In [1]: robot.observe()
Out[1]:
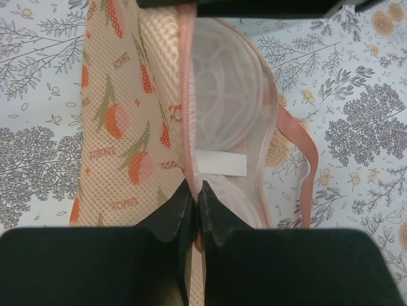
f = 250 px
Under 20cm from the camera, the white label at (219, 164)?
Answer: No.
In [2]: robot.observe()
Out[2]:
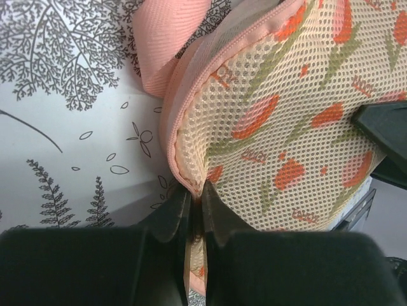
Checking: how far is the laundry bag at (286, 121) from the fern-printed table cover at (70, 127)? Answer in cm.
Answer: Roughly 10.9cm.
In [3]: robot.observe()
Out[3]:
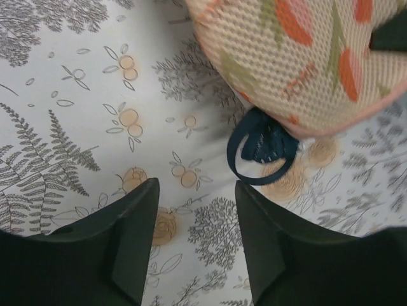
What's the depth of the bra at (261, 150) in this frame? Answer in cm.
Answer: Roughly 14.2cm.
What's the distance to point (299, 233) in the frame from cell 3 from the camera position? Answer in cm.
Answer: Roughly 7.2cm.
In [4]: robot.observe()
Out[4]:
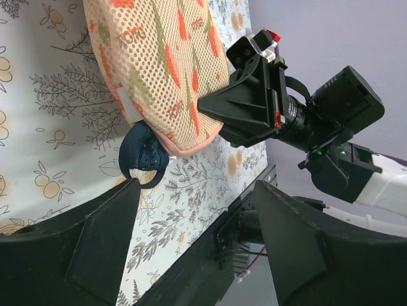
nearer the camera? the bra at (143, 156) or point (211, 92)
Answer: The bra at (143, 156).
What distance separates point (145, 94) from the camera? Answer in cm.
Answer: Roughly 15.5cm.
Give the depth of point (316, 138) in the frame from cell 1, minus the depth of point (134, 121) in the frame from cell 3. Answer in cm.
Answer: 12.7cm.
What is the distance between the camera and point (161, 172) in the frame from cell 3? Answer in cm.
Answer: Roughly 18.0cm.
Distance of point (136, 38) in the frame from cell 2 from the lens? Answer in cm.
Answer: Roughly 10.4cm.
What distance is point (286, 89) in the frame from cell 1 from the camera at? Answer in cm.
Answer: Roughly 30.1cm.
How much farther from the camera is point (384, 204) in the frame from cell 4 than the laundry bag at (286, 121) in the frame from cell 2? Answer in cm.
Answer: 18.2cm.
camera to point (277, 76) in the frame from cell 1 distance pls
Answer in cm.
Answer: Roughly 30.1cm.
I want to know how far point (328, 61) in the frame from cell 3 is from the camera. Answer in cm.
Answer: Roughly 12.8cm.
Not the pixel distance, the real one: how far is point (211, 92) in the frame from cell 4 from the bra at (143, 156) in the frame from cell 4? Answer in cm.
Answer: Roughly 11.4cm.
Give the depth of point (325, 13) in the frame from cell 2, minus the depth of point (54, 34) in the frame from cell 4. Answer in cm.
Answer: -6.9cm.
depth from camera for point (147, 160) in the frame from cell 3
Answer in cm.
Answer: Roughly 17.7cm.
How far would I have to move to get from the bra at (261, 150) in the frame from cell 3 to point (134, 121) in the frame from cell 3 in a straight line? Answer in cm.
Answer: Roughly 8.8cm.
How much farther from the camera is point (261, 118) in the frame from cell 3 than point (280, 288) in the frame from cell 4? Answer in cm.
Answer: 3.0cm.
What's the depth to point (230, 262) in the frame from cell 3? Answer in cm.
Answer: Roughly 20.0cm.
